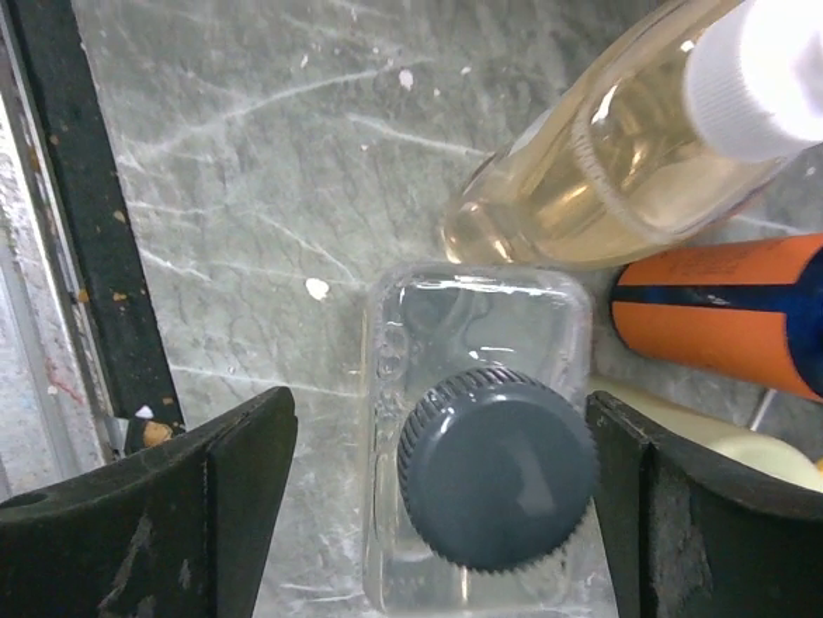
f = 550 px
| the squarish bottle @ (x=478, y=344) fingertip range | 0.038 m |
